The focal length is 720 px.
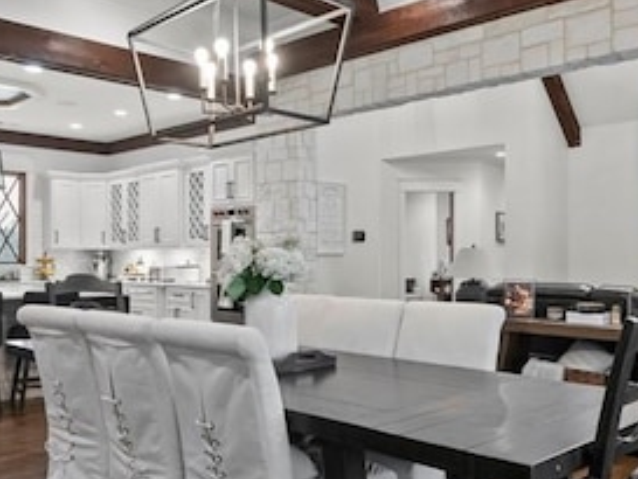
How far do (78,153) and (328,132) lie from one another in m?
3.90

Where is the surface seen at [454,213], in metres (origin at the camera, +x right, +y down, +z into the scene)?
(1.89, -0.35, 9.99)

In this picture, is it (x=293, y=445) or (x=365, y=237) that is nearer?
(x=293, y=445)

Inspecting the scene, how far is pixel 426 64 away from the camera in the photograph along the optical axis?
5002mm

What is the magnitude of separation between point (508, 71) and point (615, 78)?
410 centimetres

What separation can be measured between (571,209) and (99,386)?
23.5ft

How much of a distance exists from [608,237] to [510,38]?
15.0 ft

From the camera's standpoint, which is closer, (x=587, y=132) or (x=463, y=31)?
(x=463, y=31)

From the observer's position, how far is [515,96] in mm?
8166

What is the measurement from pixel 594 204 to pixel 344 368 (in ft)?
21.4

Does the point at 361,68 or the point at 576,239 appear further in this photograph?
the point at 576,239

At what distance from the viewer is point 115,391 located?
103 inches

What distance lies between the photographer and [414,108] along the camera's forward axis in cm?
851

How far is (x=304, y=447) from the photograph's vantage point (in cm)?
222

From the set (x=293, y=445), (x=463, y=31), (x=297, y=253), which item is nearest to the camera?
(x=293, y=445)

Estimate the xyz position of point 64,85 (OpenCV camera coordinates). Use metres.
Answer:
(-2.49, -1.51, 7.10)

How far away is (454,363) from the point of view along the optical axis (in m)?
3.02

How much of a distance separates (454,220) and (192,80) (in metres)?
4.73

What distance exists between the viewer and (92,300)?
5788mm

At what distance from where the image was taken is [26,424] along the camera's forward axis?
517 centimetres

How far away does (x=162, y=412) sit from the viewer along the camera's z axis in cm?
245

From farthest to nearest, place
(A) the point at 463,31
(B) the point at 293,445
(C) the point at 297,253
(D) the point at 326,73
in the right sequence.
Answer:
1. (D) the point at 326,73
2. (A) the point at 463,31
3. (C) the point at 297,253
4. (B) the point at 293,445

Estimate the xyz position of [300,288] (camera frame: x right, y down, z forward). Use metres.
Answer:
(-0.19, 0.51, 7.34)
